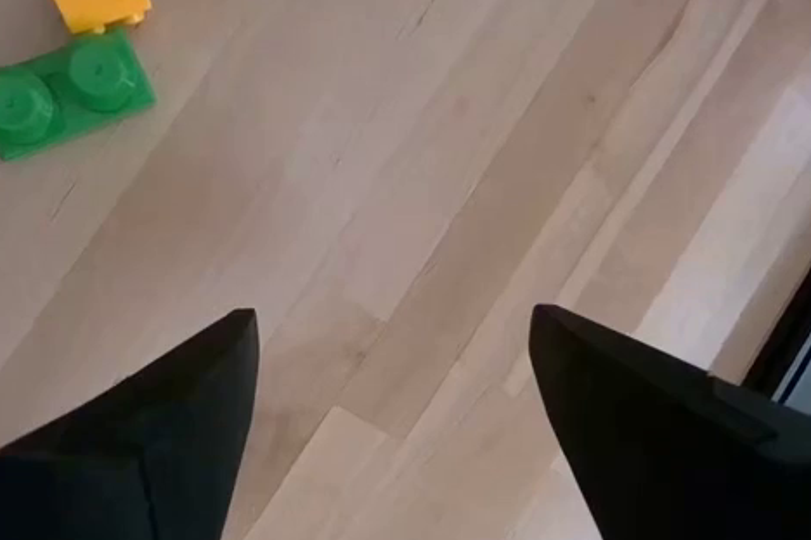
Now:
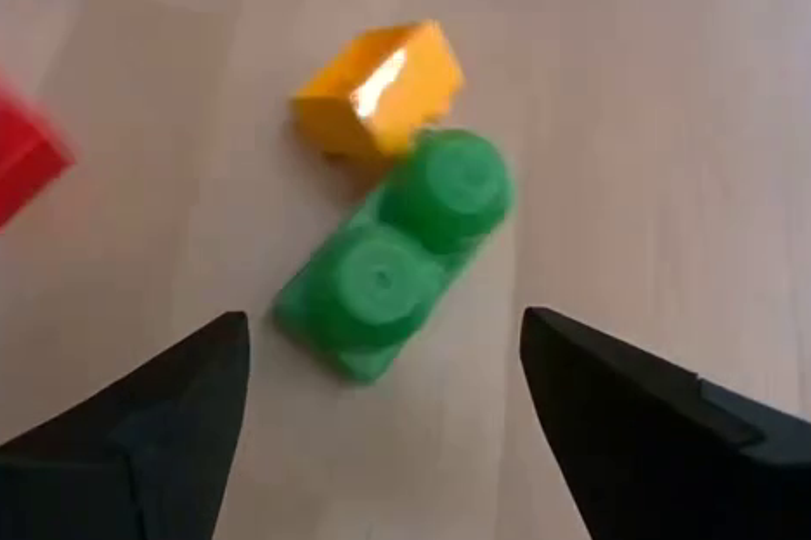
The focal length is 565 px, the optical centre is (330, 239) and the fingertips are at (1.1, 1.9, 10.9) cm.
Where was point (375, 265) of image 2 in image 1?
[9, 93]
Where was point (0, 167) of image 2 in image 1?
out of view
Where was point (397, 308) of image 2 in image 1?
[14, 122]
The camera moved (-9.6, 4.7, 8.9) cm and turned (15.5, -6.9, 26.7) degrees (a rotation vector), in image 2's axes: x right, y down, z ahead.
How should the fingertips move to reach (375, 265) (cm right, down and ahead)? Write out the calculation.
Same point in image 1: (9, 93)
Lens distortion: small
Corrected for the turn = (9, 93) rotated by (-15.5, 6.9, -26.7) degrees = (96, 382)
Parallax in x = 96 - 375 = -279 px
Pixels from centre = 96 - 330 = -234 px
Depth = (focal length * move right - pixels from centre * move ahead) / parallax = (565 * (-9.6) - (-234) * 8.9) / (-279) = (-5424 - (-2082.6)) / (-279) = -3341.4 / (-279) = 12.0 cm
Right of the camera = (x - centre x) * depth / focal length = (375 - 330) * 12.0 / 565 = 1.0 cm
Down from the camera = (y - centre y) * depth / focal length = (265 - 239) * 12.0 / 565 = 0.6 cm
Offset = (right, down, depth) - fingertips = (1.0, 0.6, 12.0) - (1.1, 1.9, 10.9) = (-0.1, -1.3, 1.1) cm
Is that point where the fingertips would close? maybe
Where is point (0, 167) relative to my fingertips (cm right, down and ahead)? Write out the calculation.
Same point in image 1: out of view, so can't triangulate
Depth by eye: about 13.1 cm
Right of the camera = (x - centre x) * depth / focal length = (0 - 330) * 13.1 / 565 = -7.7 cm
Down from the camera = (y - centre y) * depth / focal length = (167 - 239) * 13.1 / 565 = -1.7 cm
Offset = (right, down, depth) - fingertips = (-7.7, -1.7, 13.1) - (1.1, 1.9, 10.9) = (-8.8, -3.6, 2.2) cm
Is that point where the fingertips would close? no
